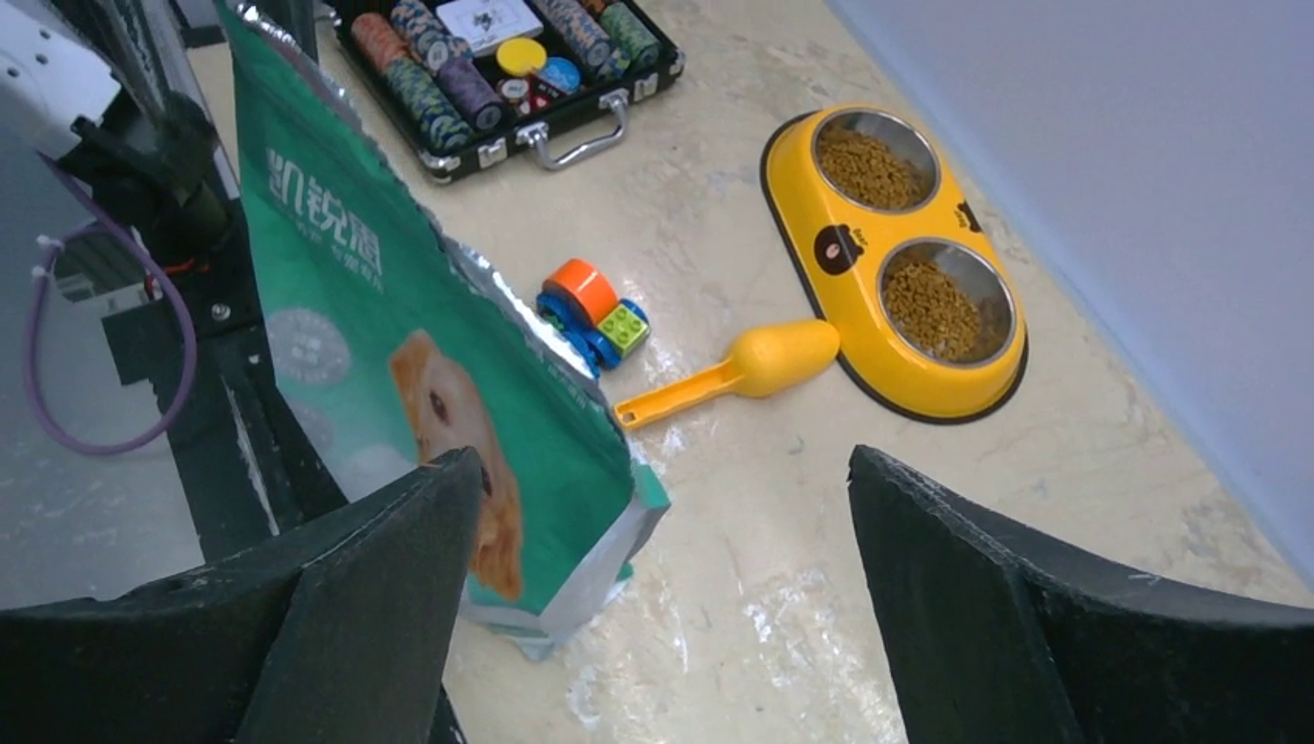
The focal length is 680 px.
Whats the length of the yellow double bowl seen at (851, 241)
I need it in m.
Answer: ~0.350 m
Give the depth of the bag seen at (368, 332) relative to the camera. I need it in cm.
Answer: ~28.9 cm
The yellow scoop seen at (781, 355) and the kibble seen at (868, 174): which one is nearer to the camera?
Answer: The yellow scoop
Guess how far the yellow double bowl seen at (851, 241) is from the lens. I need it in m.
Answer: ~0.638 m
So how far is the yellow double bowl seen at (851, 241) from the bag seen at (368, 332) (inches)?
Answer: ~18.7 in
